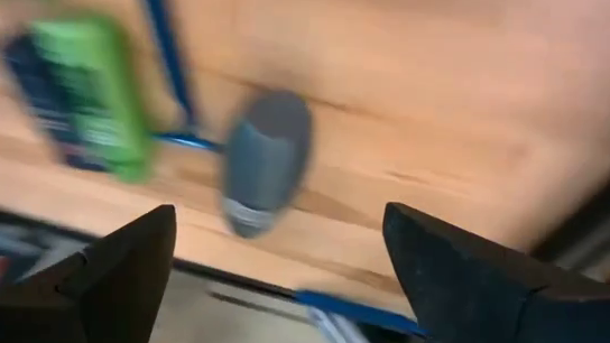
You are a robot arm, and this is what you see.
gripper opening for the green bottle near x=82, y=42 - 3.6 centimeters
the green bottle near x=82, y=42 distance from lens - 16.2 centimeters
